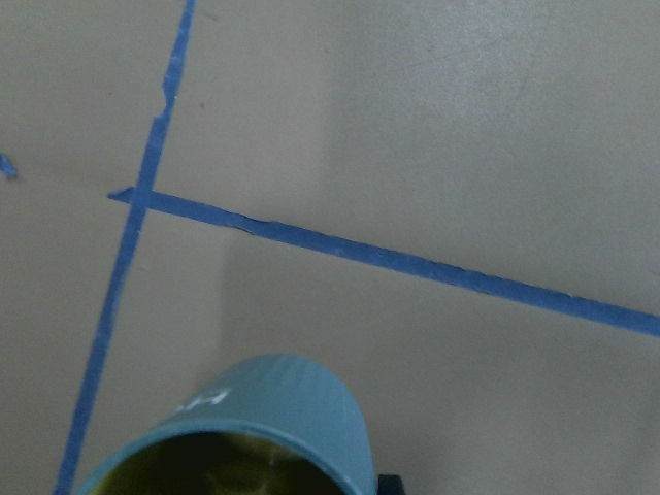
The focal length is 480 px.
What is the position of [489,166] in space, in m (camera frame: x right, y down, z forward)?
(0.081, -0.041, 0.245)

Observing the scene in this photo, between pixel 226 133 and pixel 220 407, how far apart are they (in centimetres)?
15.7

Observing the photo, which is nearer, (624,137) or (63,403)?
(624,137)

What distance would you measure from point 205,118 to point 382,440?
0.195m

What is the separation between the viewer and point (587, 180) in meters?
0.239

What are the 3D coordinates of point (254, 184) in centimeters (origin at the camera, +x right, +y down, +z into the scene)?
(-4.1, -3.3, 25.7)

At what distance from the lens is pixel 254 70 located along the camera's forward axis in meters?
0.260

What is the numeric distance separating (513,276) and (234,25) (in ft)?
0.660

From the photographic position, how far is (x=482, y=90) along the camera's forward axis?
9.73 inches

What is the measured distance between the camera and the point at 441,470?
0.238m

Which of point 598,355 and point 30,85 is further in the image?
point 30,85

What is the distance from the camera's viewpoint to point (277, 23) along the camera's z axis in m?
0.261

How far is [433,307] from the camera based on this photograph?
0.243 metres

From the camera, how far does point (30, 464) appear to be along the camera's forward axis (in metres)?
0.260

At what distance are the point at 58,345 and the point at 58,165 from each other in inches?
3.97

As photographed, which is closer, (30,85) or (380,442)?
(380,442)

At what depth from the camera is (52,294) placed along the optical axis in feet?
0.868

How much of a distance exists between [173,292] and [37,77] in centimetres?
14.9

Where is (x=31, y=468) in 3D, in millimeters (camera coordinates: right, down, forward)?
(-165, 122, 260)

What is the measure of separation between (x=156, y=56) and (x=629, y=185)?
0.260m

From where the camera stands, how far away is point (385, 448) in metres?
0.242
